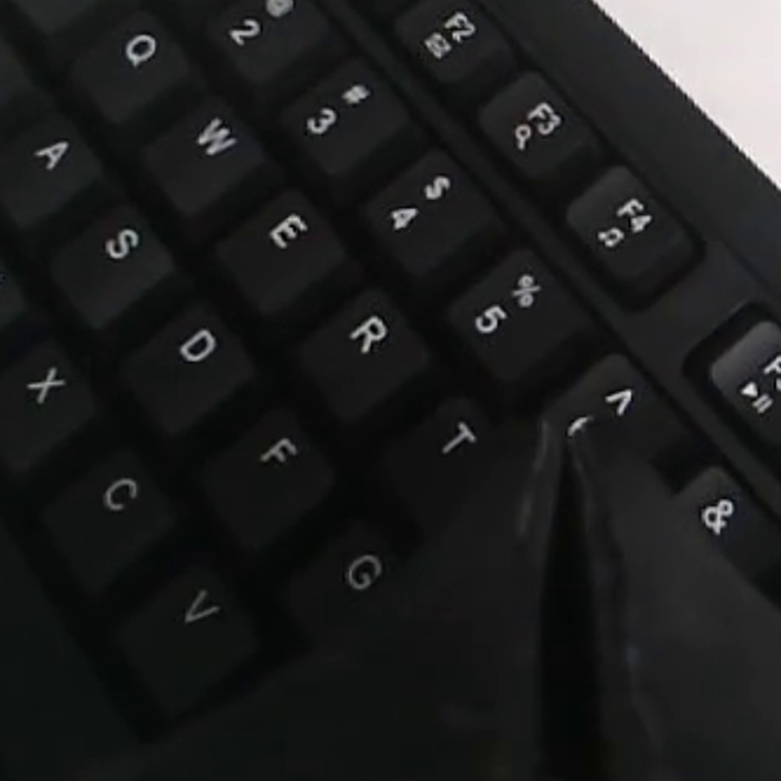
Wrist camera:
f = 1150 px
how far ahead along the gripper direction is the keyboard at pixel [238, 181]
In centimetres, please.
Measured along the approach axis, the fingertips are short of the keyboard at pixel [238, 181] by 5.6 centimetres.
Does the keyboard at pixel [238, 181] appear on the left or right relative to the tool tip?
The side of the gripper that the keyboard at pixel [238, 181] is on is the left.
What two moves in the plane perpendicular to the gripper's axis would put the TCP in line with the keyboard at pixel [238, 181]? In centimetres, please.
The sideways and vertical offset from the gripper's axis to the keyboard at pixel [238, 181] is 4.5 centimetres to the left and 2.4 centimetres up.
